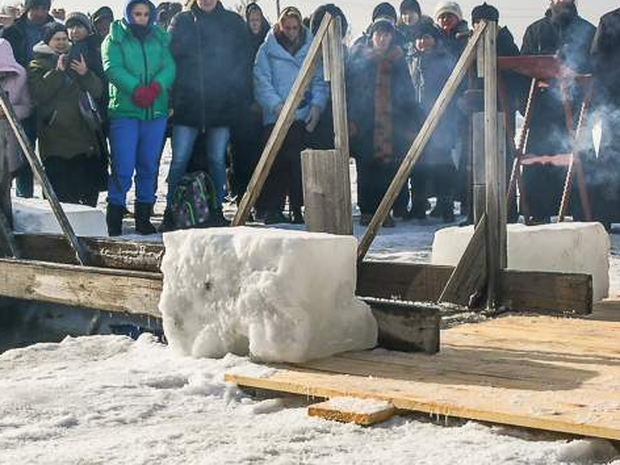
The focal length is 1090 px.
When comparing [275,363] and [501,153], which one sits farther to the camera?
[501,153]

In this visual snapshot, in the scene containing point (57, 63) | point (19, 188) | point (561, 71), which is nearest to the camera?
point (561, 71)

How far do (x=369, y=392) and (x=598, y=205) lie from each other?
17.9 ft

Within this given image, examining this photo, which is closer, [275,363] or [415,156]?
[275,363]

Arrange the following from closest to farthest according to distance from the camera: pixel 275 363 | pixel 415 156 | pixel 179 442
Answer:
pixel 179 442, pixel 275 363, pixel 415 156

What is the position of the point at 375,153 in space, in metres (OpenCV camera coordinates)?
(0.61, -0.74, 10.17)

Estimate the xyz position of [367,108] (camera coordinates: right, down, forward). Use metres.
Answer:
(0.54, -1.17, 10.29)

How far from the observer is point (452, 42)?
10309 mm

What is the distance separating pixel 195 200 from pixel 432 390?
19.6ft

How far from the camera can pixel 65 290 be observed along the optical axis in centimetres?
561

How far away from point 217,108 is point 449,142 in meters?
2.33

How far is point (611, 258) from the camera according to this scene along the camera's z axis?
25.5 feet

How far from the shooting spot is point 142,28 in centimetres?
913

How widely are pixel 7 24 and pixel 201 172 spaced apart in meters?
2.78

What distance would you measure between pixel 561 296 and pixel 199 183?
4.83m

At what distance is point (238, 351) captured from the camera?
13.9 ft

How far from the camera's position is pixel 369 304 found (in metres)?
4.37

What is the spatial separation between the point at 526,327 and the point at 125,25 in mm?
5463

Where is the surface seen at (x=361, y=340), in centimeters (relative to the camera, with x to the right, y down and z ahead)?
(21, 42, 428)

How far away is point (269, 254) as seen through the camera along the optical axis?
4.06 metres

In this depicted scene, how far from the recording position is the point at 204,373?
156 inches

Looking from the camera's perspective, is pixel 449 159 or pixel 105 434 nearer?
pixel 105 434

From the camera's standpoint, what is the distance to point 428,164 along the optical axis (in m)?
10.4
